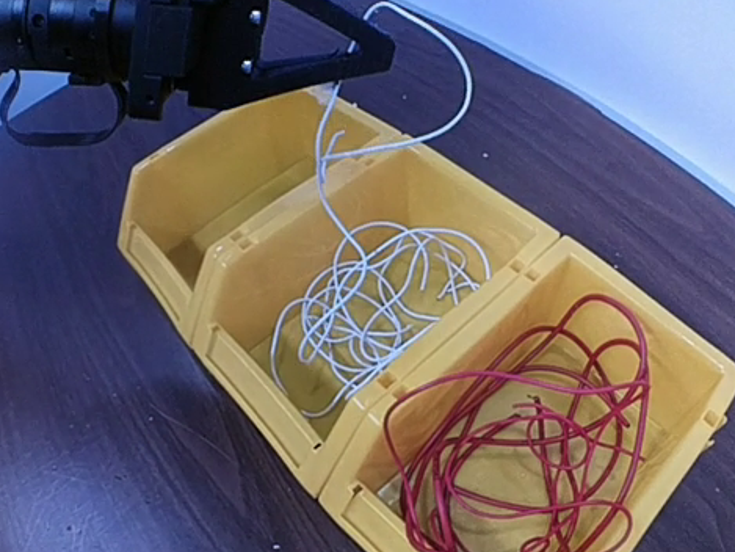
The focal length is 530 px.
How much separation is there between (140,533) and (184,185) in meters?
0.238

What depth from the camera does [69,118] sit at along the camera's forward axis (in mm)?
550

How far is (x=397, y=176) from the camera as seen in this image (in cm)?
32.9

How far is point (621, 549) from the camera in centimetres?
17.0

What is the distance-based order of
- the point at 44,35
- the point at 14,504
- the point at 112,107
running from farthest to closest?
1. the point at 112,107
2. the point at 14,504
3. the point at 44,35

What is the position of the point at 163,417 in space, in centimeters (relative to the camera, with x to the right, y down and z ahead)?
(-12.9, 8.8, 31.0)

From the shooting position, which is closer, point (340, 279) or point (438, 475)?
point (438, 475)

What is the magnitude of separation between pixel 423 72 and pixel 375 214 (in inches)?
9.63

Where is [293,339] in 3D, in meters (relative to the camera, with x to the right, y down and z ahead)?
(-0.046, 0.040, 0.331)

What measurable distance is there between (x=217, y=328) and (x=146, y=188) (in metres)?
0.129

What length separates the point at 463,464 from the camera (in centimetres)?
27.3

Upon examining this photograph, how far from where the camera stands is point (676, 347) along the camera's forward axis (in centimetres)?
22.6

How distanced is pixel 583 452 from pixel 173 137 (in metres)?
0.448

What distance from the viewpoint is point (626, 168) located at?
40.4 centimetres

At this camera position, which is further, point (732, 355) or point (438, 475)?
point (732, 355)

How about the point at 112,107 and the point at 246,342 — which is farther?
the point at 112,107

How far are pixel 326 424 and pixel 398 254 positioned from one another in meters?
0.128

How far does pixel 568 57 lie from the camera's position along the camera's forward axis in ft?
1.608

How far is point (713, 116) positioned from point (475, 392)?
328mm

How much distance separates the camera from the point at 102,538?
26.3cm

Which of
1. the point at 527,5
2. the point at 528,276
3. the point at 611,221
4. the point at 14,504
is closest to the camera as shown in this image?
the point at 528,276

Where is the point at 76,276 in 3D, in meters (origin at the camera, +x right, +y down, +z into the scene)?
(-0.239, -0.002, 0.392)

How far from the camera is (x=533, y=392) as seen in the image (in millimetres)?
291
